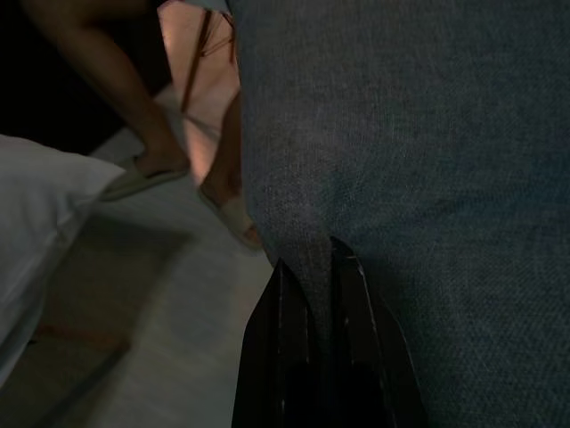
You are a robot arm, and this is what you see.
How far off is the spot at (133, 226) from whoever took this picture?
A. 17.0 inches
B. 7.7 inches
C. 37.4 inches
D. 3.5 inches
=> C
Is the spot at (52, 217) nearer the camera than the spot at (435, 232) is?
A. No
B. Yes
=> A
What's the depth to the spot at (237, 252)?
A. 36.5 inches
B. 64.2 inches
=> A
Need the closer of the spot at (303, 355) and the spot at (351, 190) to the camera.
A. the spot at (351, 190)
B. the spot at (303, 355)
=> B
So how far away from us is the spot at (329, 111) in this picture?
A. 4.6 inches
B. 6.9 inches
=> A
